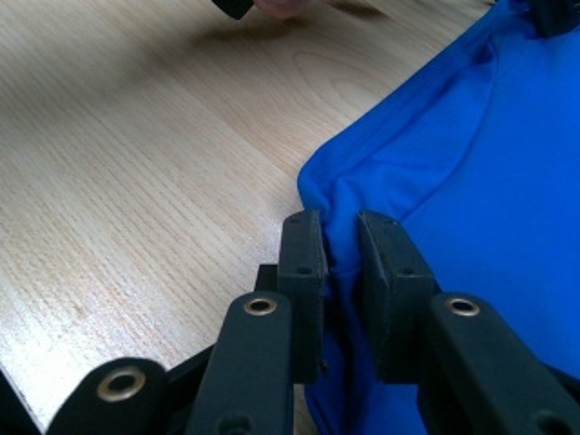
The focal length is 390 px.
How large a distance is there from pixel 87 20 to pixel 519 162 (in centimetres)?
18.0

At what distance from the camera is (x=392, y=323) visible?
0.238 feet

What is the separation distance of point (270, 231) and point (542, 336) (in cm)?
7.8

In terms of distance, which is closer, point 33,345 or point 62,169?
point 33,345

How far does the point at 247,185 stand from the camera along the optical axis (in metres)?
0.131

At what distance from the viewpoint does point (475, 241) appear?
0.350 feet

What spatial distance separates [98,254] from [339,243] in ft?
0.232

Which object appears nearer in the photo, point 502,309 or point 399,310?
point 399,310

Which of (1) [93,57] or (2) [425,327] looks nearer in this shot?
(2) [425,327]

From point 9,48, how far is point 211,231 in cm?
11.8

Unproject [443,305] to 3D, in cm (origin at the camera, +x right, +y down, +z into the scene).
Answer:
(2.7, 1.5, 6.7)

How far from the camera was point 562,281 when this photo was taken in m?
0.100

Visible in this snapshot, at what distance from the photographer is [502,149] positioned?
0.132 m

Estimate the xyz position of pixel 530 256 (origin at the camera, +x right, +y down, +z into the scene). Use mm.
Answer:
(65, 11, 104)

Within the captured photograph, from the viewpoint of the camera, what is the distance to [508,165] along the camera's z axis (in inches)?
5.00

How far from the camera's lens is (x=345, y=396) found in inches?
3.27

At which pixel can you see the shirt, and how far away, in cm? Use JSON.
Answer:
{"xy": [555, 182], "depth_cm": 12.4}

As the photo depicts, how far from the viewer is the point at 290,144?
14.1cm
